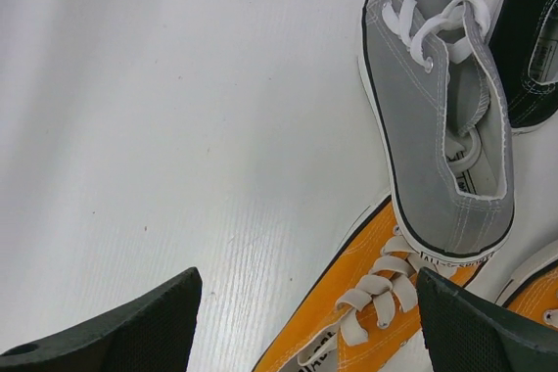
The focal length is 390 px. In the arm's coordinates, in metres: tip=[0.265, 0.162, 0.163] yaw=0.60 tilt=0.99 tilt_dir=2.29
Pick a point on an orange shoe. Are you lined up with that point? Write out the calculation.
Orange shoe: pixel (357, 314)
Where the gripper would land if it went straight down: (338, 273)
Offset right in the image ≈ 0.015 m
Offset up in the image ≈ -0.025 m
Image right, in the arm's axes = (cos(yaw), sin(yaw)) = (cos(0.60), sin(0.60)) = (0.825, 0.565)
Image up, in the arm's axes = (-sin(yaw), cos(yaw)) = (-0.565, 0.825)
Move = offset right × image right + offset up × image up = 0.015 × (0.825, 0.565) + (-0.025) × (-0.565, 0.825) = (0.026, -0.012) m
Target = tip + move = (0.265, 0.162) + (0.026, -0.012) = (0.291, 0.150) m
Distance to move = √(0.026² + (-0.012)²) = 0.029 m
Lined up (within 0.02 m)? 0.029 ≥ 0.02, so no
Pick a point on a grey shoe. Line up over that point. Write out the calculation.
Grey shoe: pixel (434, 90)
Where the gripper would land if it went straight down: (338, 273)
Offset right in the image ≈ 0.061 m
Offset up in the image ≈ 0.103 m
Image right, in the arm's axes = (cos(yaw), sin(yaw)) = (cos(0.60), sin(0.60)) = (0.825, 0.565)
Image up, in the arm's axes = (-sin(yaw), cos(yaw)) = (-0.565, 0.825)
Move = offset right × image right + offset up × image up = 0.061 × (0.825, 0.565) + 0.103 × (-0.565, 0.825) = (-0.008, 0.119) m
Target = tip + move = (0.265, 0.162) + (-0.008, 0.119) = (0.257, 0.281) m
Distance to move = √((-0.008)² + 0.119²) = 0.119 m
Lined up before moving (within 0.02 m)? 0.119 ≥ 0.02, so no
